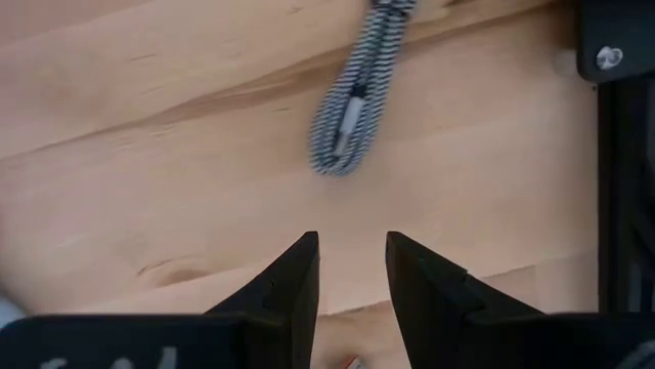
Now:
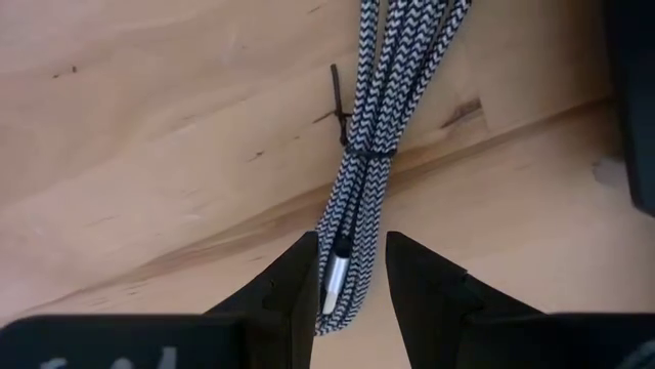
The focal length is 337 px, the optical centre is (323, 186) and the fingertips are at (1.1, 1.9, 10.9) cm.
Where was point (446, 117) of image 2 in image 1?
out of view
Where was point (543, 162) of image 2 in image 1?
[516, 49]
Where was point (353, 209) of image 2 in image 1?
[371, 61]
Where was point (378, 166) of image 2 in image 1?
[396, 24]
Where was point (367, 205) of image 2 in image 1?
[383, 60]
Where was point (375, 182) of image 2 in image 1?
[391, 41]
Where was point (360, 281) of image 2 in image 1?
[368, 131]
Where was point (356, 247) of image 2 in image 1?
[369, 95]
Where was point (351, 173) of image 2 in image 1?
[374, 27]
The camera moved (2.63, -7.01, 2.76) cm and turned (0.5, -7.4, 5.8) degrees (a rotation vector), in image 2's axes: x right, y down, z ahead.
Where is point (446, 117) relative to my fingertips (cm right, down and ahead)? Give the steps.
In image 1: out of view, so can't triangulate
Depth ≈ 12.6 cm
Right of the camera = (x - centre x) * depth / focal length = (446 - 323) * 12.6 / 337 = 4.6 cm
Down from the camera = (y - centre y) * depth / focal length = (117 - 186) * 12.6 / 337 = -2.6 cm
From the fingertips = (right, down, depth) - fingertips = (4.6, -2.6, 12.6) - (1.1, 1.9, 10.9) = (3.5, -4.5, 1.7) cm
Is that point where the fingertips would close? no
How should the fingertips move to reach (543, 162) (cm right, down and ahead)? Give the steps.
In image 1: (516, 49)
Lens distortion: small
Without the rotation = (516, 49) rotated by (-0.5, 7.4, -5.8) degrees = (561, 18)
Disparity in y = 18 - 162 = -144 px
Pixels from centre = 18 - 186 = -168 px
Depth = (focal length * move down - pixels from centre * move ahead) / disparity = (337 * (-7.01) - (-168) * 2.76) / (-144) = (-2362.37 - (-463.68)) / (-144) = -1898.69 / (-144) = 13.2 cm
Right of the camera = (x - centre x) * depth / focal length = (543 - 323) * 13.2 / 337 = 8.6 cm
Down from the camera = (y - centre y) * depth / focal length = (162 - 186) * 13.2 / 337 = -0.9 cm
From the fingertips = (right, down, depth) - fingertips = (8.6, -0.9, 13.2) - (1.1, 1.9, 10.9) = (7.5, -2.8, 2.3) cm
Is that point where the fingertips would close? no
